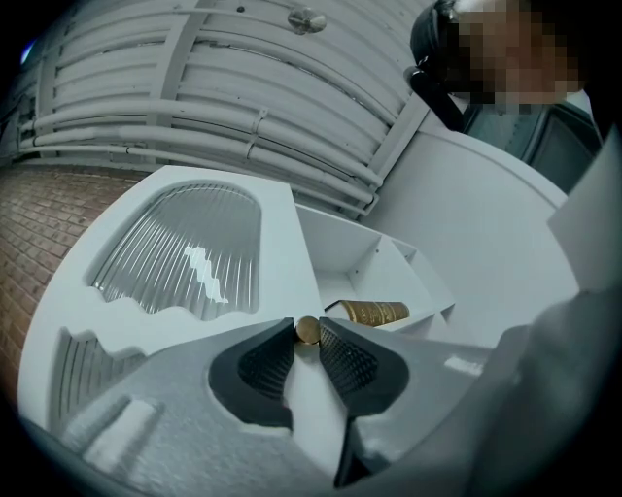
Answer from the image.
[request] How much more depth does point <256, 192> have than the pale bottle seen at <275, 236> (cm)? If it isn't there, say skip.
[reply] skip
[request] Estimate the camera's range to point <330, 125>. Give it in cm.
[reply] 102.0 centimeters
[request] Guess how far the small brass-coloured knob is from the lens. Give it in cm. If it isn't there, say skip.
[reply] 10.6 centimeters
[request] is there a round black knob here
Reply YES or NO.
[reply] NO
